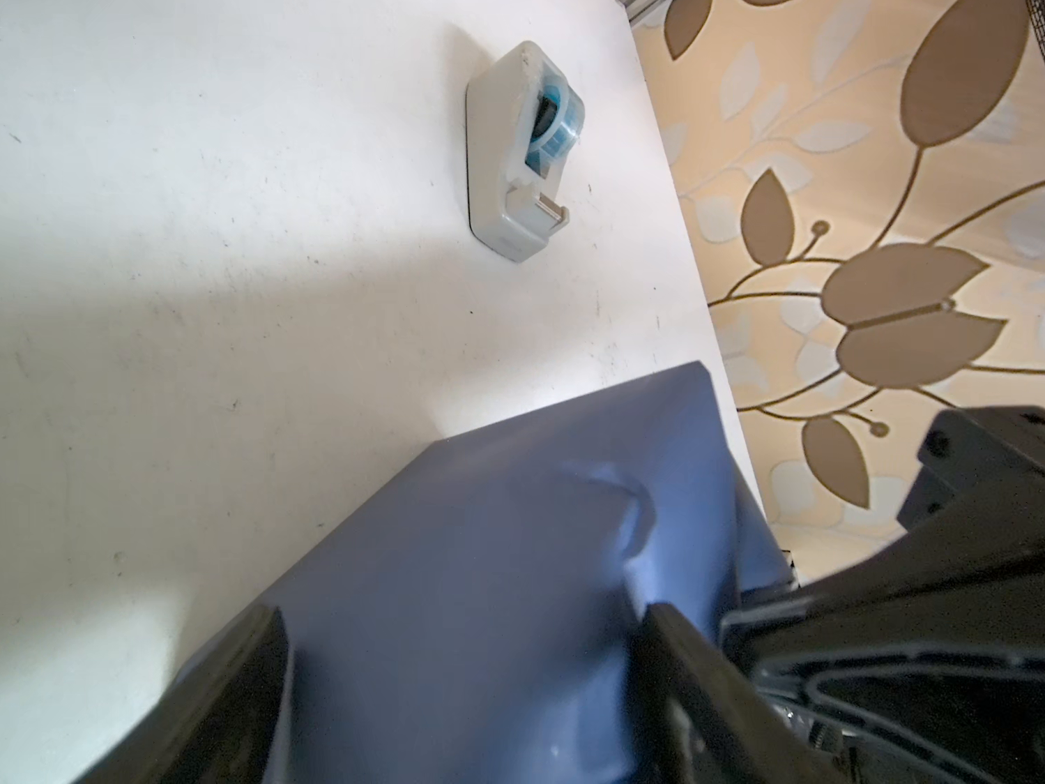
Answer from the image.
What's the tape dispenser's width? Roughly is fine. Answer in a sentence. The tape dispenser is approximately 6 cm in width.
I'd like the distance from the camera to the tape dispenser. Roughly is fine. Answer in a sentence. The tape dispenser lies at roughly 28 cm from the camera.
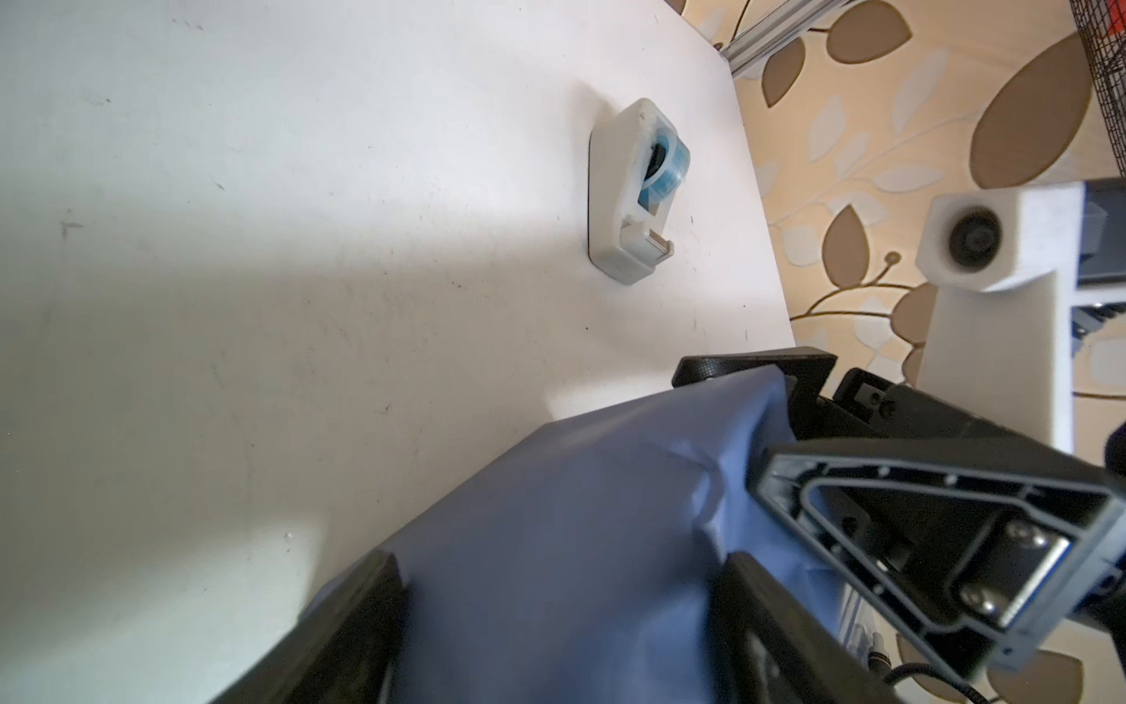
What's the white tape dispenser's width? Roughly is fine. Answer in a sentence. The white tape dispenser is approximately 6 cm in width.
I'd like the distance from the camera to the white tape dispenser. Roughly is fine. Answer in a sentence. The white tape dispenser lies at roughly 28 cm from the camera.
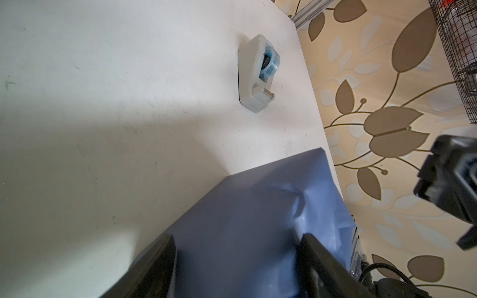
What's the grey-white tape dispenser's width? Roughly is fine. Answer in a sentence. The grey-white tape dispenser is approximately 6 cm in width.
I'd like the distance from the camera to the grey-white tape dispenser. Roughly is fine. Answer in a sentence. The grey-white tape dispenser lies at roughly 28 cm from the camera.
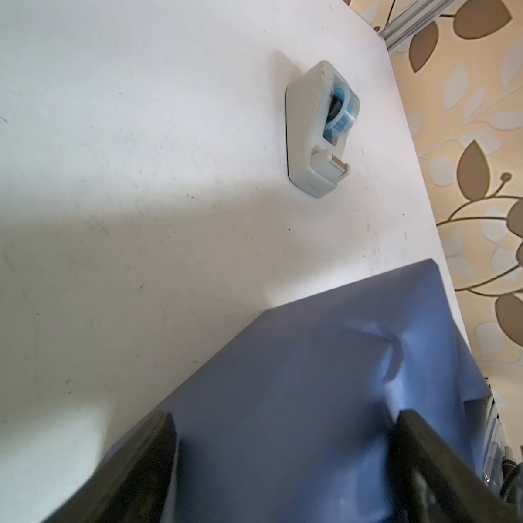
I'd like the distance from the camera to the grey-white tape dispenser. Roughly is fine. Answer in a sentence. The grey-white tape dispenser lies at roughly 28 cm from the camera.
